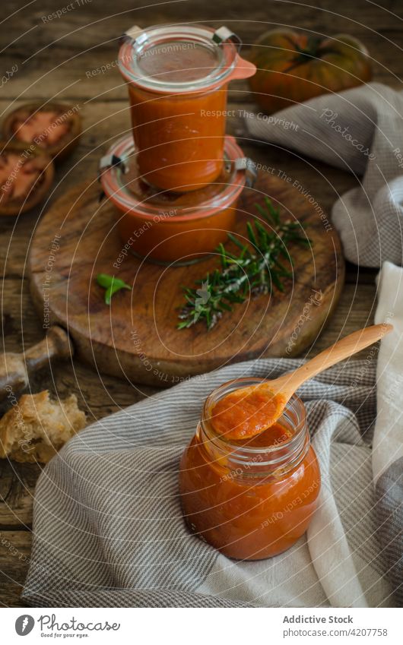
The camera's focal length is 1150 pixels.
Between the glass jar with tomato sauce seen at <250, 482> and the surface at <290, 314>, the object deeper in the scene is the surface at <290, 314>.
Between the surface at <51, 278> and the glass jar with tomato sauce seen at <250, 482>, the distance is 26.7 cm.
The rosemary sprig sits 83.7 cm from the camera.
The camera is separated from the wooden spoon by 68.3 cm.
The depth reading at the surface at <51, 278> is 85.0 cm.
